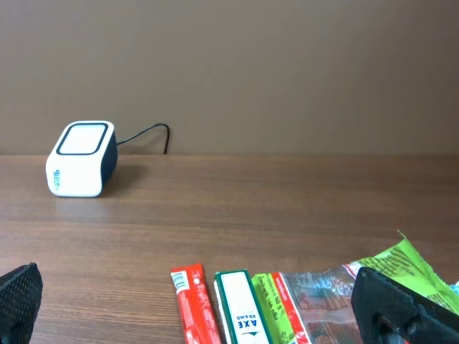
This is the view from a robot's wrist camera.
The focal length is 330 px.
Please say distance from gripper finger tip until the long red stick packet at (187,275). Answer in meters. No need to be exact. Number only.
0.26

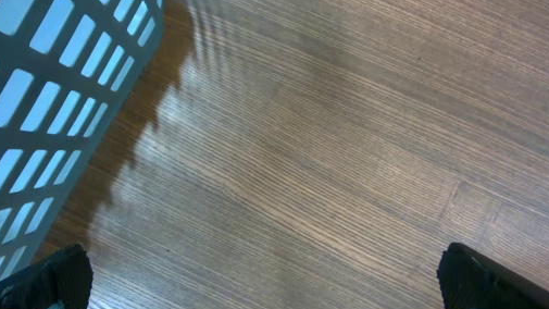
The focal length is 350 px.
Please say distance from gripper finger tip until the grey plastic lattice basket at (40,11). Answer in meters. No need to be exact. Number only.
0.13

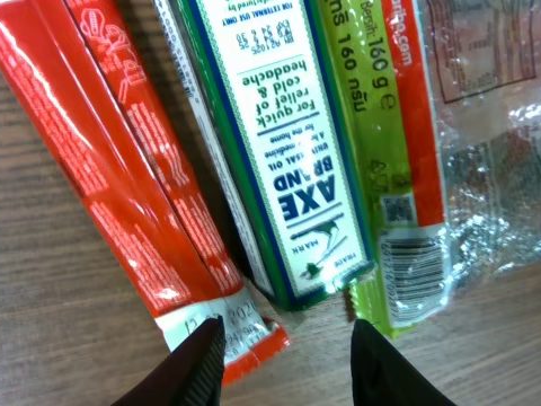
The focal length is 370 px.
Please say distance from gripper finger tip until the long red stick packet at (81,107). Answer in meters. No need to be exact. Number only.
0.07

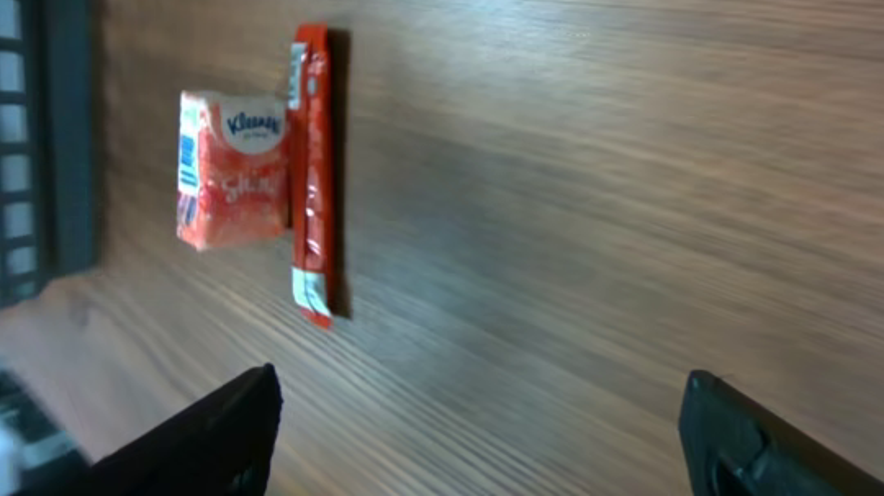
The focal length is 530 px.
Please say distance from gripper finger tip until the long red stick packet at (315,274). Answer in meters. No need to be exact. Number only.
0.20

